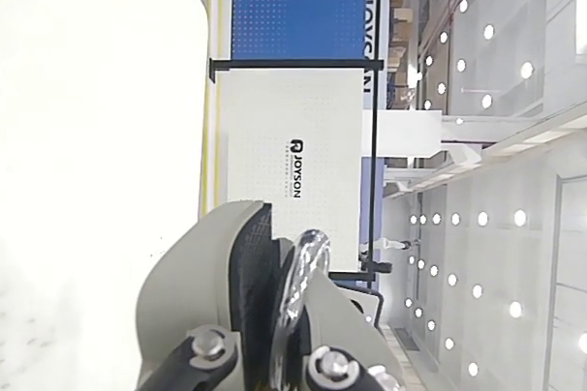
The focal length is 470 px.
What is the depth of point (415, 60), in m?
8.547
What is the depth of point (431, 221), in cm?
866.1
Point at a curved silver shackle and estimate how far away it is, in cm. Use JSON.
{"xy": [311, 255], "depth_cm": 14.9}
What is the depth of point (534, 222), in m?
6.016
